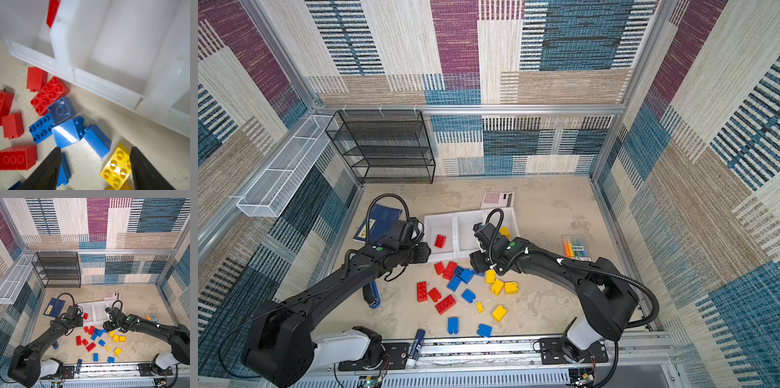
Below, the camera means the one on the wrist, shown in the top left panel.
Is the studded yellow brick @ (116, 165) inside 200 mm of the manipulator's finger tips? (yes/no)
yes

